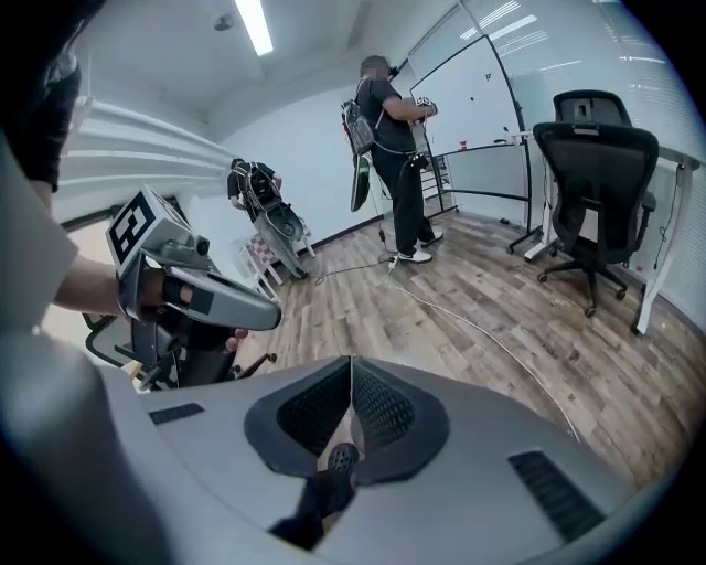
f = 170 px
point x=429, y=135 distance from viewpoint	145.8 centimetres
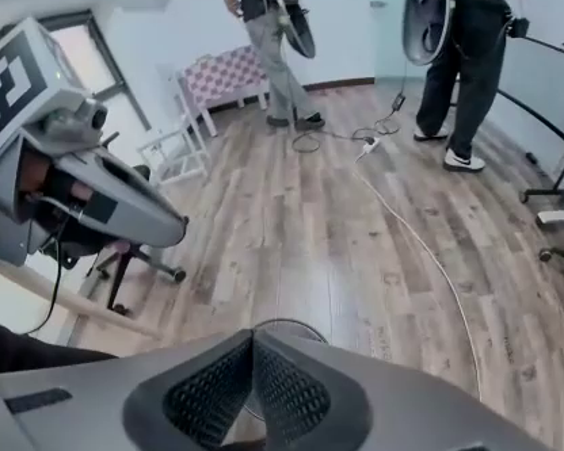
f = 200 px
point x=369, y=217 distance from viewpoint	94.9 centimetres
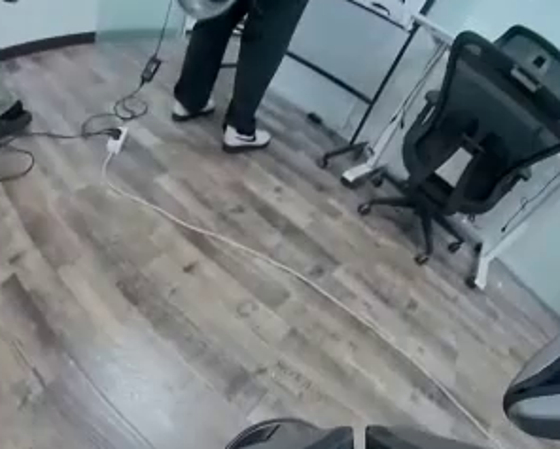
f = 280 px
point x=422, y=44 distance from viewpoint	139.5 centimetres
